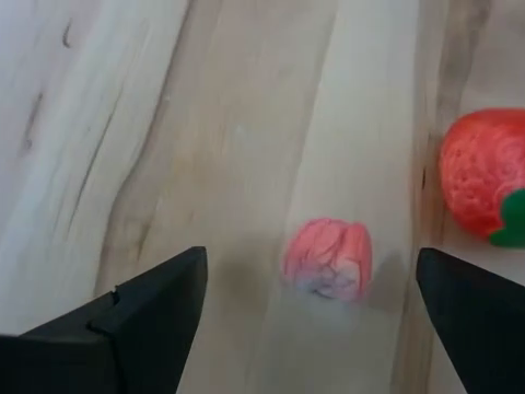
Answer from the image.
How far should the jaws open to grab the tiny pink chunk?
2.5 cm
